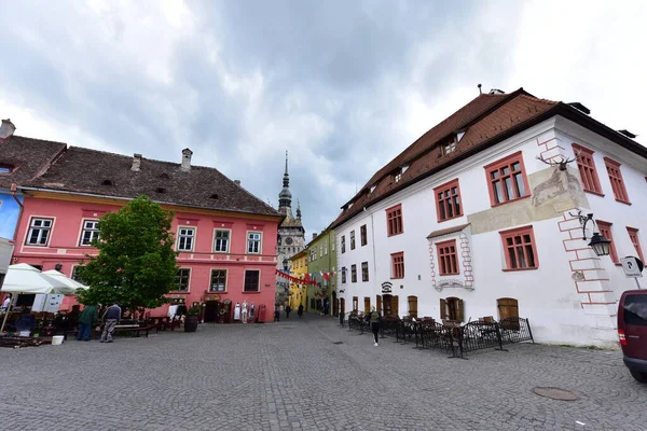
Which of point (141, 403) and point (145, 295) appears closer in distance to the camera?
point (141, 403)

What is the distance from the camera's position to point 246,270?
24.8 metres

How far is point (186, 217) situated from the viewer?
2397 cm

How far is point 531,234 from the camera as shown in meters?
11.9

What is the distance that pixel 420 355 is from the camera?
10.4 metres

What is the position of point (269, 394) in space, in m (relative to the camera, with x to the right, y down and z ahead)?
(-1.16, 3.82, 6.13)

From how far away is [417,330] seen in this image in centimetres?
1253

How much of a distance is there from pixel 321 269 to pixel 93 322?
25.5 m

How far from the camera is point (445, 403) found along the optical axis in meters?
5.59

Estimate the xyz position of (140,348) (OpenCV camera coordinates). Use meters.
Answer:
(-7.24, 5.28, 11.40)

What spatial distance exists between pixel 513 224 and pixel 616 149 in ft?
23.0

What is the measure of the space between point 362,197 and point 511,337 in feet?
56.5

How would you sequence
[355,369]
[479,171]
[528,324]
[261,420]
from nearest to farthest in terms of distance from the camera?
[261,420] < [355,369] < [528,324] < [479,171]

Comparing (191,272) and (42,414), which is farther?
(191,272)

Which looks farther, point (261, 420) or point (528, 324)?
point (528, 324)

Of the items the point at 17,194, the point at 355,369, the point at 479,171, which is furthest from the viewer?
the point at 17,194

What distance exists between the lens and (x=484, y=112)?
1608 centimetres

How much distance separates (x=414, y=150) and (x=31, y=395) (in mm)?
24194

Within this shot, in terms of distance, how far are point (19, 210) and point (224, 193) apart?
1389cm

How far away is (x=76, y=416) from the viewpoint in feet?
15.9

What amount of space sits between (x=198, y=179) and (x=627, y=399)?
97.3ft

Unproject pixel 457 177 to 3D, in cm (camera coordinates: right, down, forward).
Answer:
(730, -208, 1564)

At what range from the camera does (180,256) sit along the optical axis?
75.3 ft
